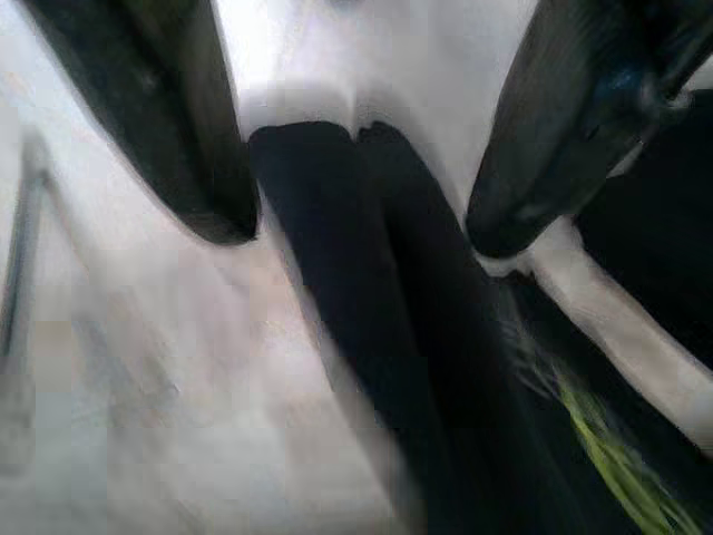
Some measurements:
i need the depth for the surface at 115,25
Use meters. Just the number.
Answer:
0.061
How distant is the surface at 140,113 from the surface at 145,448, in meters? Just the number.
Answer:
0.968
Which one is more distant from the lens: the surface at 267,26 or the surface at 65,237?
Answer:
surface at 65,237
